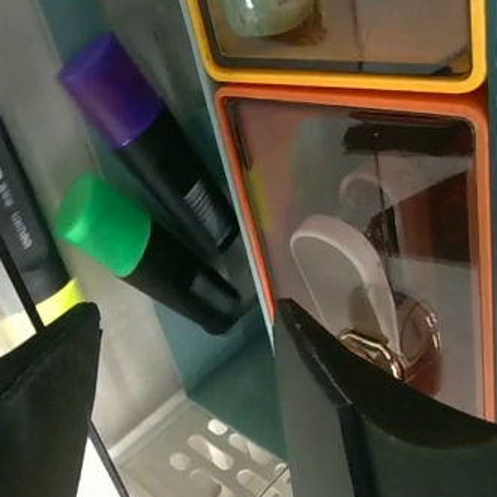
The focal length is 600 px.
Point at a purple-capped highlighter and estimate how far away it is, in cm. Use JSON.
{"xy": [102, 80], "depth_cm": 20.1}
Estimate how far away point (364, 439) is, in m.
0.06
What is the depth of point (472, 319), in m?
0.13
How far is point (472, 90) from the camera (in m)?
0.10
